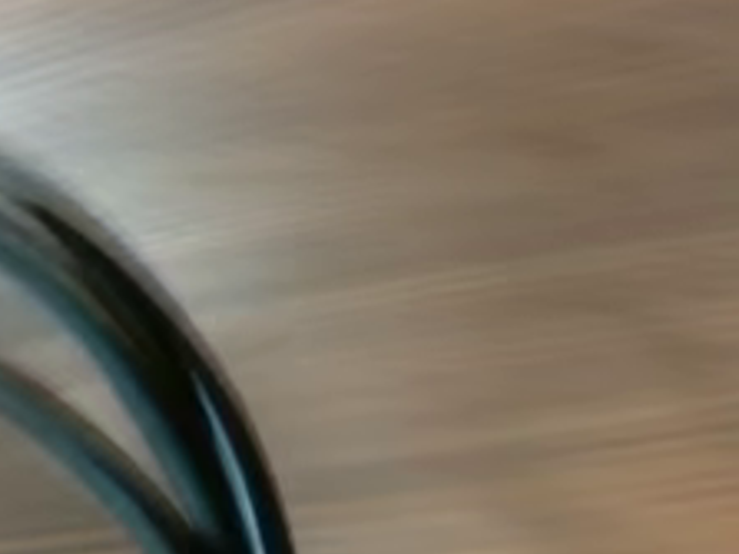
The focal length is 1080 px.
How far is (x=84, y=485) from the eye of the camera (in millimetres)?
256

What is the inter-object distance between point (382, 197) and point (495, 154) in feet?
0.083

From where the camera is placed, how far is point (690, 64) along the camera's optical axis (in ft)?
0.708

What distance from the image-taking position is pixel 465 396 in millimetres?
231

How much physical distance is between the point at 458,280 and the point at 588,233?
0.028 metres

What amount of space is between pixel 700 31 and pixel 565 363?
0.070 meters

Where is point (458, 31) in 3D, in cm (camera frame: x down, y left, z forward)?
(-5.0, -1.8, 22.7)

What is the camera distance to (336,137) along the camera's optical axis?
0.772ft

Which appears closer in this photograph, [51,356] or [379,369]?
[379,369]

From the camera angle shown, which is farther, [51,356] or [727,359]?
[51,356]

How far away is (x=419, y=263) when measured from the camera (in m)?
0.232

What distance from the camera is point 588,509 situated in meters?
0.225

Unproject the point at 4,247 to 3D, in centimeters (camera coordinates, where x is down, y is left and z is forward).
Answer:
(-0.7, 8.9, 25.7)

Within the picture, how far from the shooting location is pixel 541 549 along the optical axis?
22.8cm

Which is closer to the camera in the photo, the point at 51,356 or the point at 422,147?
the point at 422,147

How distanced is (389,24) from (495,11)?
0.073 ft

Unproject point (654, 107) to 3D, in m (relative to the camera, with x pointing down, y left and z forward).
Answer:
(-0.033, -0.056, 0.218)

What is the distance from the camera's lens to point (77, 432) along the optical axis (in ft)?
0.835

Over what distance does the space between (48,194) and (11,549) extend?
90mm

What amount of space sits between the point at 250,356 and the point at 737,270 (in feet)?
0.341

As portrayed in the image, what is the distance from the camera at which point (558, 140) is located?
223mm
